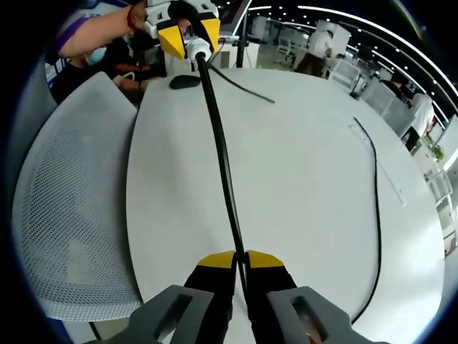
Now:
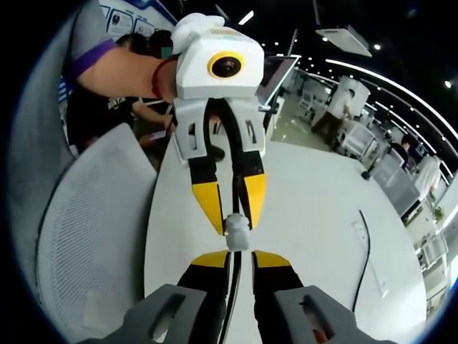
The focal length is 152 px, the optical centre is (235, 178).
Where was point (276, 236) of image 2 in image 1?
[266, 130]
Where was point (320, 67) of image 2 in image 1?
[294, 14]
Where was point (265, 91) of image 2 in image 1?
[231, 26]
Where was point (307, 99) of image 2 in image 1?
[284, 45]
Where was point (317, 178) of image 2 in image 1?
[301, 91]
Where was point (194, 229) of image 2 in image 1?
[176, 136]
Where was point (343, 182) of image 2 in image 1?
[331, 96]
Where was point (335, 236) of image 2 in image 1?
[332, 134]
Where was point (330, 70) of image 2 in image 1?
[304, 16]
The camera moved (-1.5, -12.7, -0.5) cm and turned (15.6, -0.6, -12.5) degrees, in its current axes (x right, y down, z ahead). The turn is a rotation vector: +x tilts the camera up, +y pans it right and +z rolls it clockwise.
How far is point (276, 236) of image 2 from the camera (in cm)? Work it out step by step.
Match in image 1: (266, 130)
Lens distortion: too large to triangulate
Estimated depth ≈ 30.6 cm
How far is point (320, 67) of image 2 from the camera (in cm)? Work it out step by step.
Match in image 1: (294, 14)
Lens distortion: too large to triangulate
Estimated depth ≈ 354.2 cm
